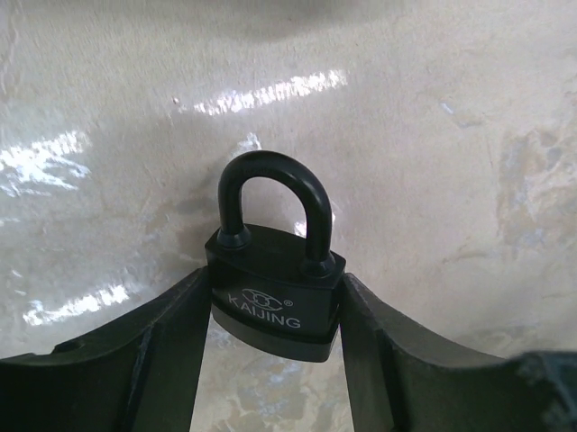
Would you say the surface at (330, 235) or the surface at (246, 139) is farther from the camera?
the surface at (246, 139)
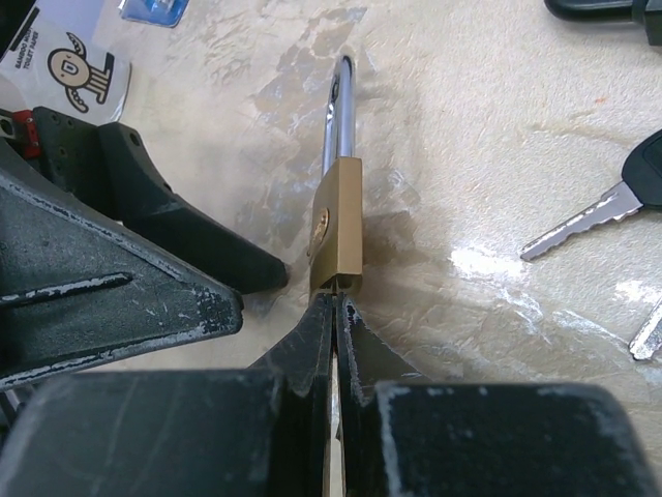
Would you say the surface at (93, 175) or the surface at (498, 295) is farther from the camera?
the surface at (93, 175)
